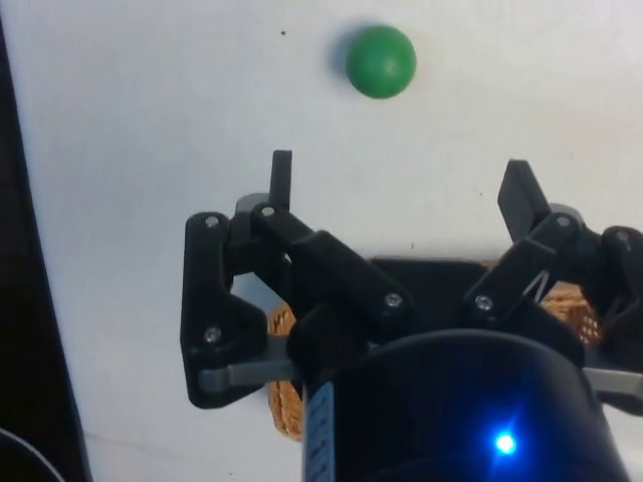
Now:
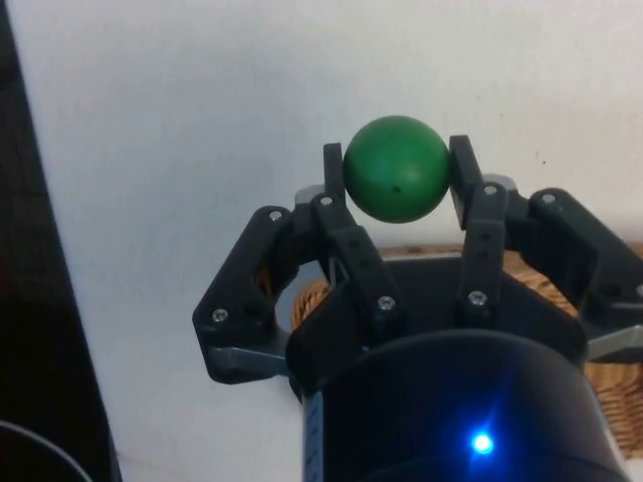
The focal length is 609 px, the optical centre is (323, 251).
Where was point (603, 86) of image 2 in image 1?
[532, 136]
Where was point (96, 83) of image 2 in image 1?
[90, 121]
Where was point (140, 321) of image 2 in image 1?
[117, 327]
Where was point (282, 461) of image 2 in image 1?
[245, 444]
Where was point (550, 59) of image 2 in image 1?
[490, 114]
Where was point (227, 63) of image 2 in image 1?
[213, 108]
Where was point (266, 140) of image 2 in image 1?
[245, 172]
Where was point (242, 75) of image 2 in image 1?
[227, 118]
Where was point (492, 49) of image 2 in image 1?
[444, 105]
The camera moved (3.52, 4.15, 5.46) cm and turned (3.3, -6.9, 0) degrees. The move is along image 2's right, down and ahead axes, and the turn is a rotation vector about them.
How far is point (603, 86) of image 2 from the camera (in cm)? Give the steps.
Match in image 1: (532, 136)
Lens distortion: small
With the camera's turn undone = (532, 136) rotated by (-3.3, 6.9, 0) degrees = (615, 167)
Parallax in y = 167 - 86 = 81 px
Pixels from centre = 167 - 251 = -84 px
Depth = (focal length * move down - pixels from centre * move ahead) / parallax = (609 * 4.15 - (-84) * 5.46) / 81 = (2527.35 - (-458.64)) / 81 = 2985.99 / 81 = 36.9 cm
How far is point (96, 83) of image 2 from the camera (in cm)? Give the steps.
Match in image 1: (90, 121)
Lens distortion: small
With the camera's turn undone = (90, 121) rotated by (-3.3, 6.9, 0) degrees = (173, 161)
Parallax in y = 161 - 83 = 78 px
Pixels from centre = 161 - 251 = -90 px
Depth = (focal length * move down - pixels from centre * move ahead) / parallax = (609 * 4.15 - (-90) * 5.46) / 78 = (2527.35 - (-491.4)) / 78 = 3018.75 / 78 = 38.7 cm
